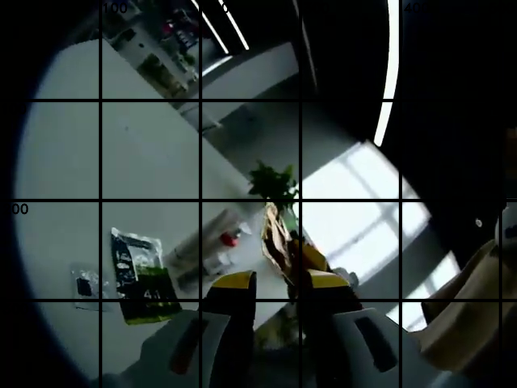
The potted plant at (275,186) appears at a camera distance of 41.2 inches.
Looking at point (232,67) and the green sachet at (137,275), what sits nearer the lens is the green sachet at (137,275).
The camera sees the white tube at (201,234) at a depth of 10.6 inches.
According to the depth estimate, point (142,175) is 13.3 inches from the camera.
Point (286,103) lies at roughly 120.4 inches from the camera.
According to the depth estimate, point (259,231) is 40.8 inches from the camera.
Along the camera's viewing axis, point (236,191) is 43.6 inches out.
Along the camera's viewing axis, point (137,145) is 14.3 inches out.
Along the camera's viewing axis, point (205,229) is 10.6 inches out.
